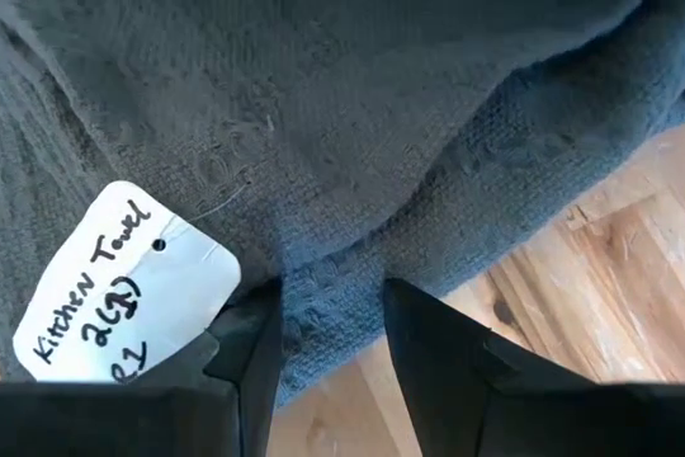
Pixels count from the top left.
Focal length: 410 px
**Question:** gripper needs to line up with the white tag seen at [130, 298] — move left or right?
**Answer:** left

**Question:** Horizontal position check: is the fabric seen at [369, 135] right or left of the white tag seen at [130, 298] in the image?
**Answer:** right

**Question:** Judging by the image, which way, down or up, should the fabric seen at [369, 135] go to reach the white tag seen at [130, 298]?
**Answer:** down

